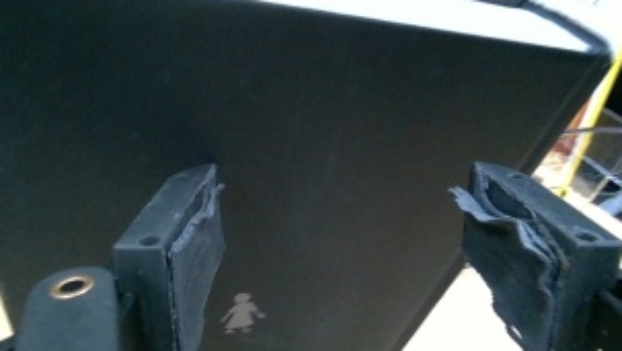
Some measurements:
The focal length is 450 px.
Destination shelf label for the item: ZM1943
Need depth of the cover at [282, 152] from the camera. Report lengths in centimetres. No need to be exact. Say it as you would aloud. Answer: eleven centimetres
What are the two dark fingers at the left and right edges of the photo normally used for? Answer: Gripping and holding objects
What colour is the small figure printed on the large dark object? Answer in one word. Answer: Grey
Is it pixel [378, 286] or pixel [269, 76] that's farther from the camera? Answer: pixel [378, 286]
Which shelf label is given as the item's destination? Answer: The item's destination shelf label is ZM1943.
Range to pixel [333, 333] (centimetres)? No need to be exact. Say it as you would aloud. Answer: sixteen centimetres
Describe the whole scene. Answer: A large dark object that looks like a hardcover book fills most of the view, with a small pale figure printed low on its front. Two dark gripper fingers with worn, peeling pads reach in from the left and right. At the right edge, a blurry background shows a yellow pole-like shape and some thin dark lines.
